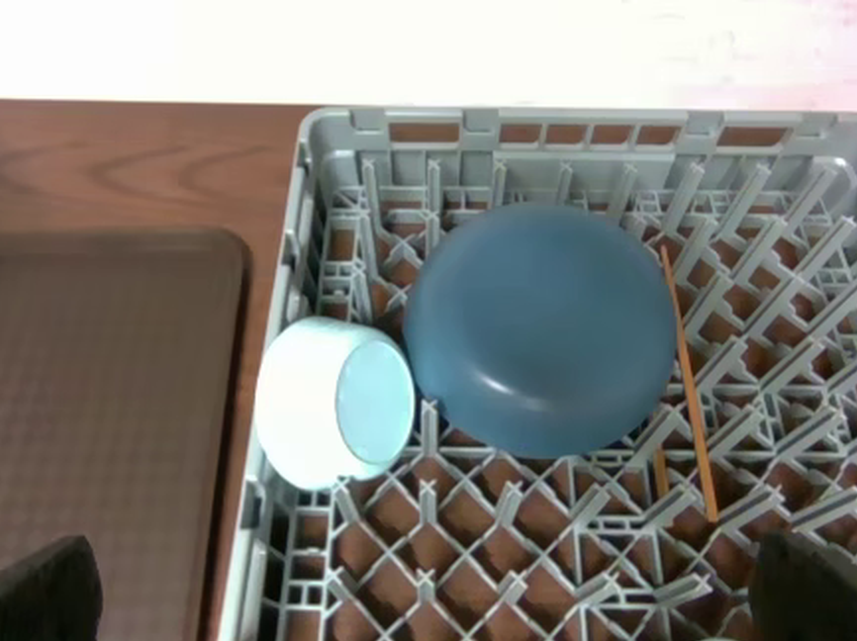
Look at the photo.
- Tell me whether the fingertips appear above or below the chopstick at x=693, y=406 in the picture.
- below
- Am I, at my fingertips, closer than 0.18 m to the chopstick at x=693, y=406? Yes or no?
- no
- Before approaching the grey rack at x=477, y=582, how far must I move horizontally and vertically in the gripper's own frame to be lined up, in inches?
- right: 1.4 in, down: 10.3 in
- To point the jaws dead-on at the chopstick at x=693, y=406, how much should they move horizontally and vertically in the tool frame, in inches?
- right: 7.9 in, down: 6.6 in
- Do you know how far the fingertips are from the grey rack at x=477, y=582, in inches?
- 14.8 in
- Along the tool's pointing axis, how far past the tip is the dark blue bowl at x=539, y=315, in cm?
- 33.3 cm
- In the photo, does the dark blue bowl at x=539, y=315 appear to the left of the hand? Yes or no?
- no
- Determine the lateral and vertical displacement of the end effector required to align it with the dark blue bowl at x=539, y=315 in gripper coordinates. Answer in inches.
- right: 2.9 in, down: 3.4 in
